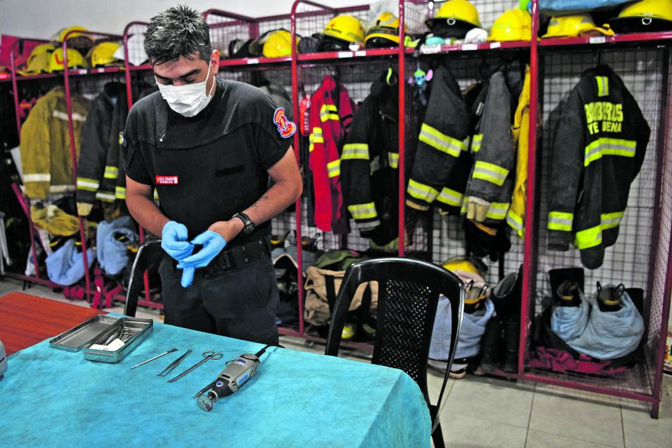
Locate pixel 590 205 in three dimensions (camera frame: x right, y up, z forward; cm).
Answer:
(136, 10, 291)

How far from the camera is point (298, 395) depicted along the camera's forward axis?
4.35 feet

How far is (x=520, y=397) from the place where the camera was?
118 inches

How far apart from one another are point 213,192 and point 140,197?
382 mm

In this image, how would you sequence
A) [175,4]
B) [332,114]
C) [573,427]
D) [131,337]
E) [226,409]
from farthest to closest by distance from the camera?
[175,4] → [332,114] → [573,427] → [131,337] → [226,409]

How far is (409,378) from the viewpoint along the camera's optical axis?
4.71ft

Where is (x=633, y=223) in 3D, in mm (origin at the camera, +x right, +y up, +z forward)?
(1875, 2, 3418)

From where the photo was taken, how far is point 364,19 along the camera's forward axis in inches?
152

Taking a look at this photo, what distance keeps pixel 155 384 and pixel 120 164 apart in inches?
119

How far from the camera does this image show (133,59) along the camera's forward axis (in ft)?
14.6

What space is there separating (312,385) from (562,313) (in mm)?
2306

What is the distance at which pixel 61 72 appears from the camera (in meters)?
4.48

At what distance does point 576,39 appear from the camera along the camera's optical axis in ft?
8.91

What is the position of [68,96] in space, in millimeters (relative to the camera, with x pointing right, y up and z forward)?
(-2182, 1036, 4422)

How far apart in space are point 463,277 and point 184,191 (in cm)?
196

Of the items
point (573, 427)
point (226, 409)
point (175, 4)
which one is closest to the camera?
point (226, 409)

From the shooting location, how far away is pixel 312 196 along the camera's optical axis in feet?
12.0

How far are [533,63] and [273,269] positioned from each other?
1.75m

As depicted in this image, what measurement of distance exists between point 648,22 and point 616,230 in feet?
3.61

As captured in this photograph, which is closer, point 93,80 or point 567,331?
point 567,331

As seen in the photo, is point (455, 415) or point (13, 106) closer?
point (455, 415)

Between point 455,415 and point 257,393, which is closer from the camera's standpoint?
point 257,393

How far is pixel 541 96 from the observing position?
11.2 feet
